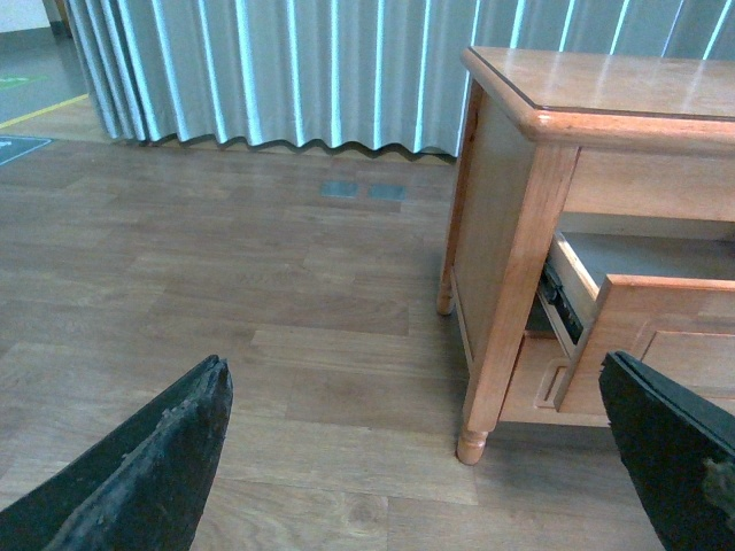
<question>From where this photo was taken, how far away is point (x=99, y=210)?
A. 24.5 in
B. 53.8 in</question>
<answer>B</answer>
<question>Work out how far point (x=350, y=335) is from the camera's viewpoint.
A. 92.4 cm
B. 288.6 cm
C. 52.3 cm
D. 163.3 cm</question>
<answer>A</answer>
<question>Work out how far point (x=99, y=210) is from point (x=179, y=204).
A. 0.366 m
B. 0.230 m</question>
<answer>B</answer>
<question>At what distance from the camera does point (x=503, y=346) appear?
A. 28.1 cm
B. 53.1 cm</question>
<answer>B</answer>
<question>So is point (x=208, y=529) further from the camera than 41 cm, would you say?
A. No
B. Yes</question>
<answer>B</answer>
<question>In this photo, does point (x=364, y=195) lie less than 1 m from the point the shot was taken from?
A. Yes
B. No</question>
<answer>B</answer>
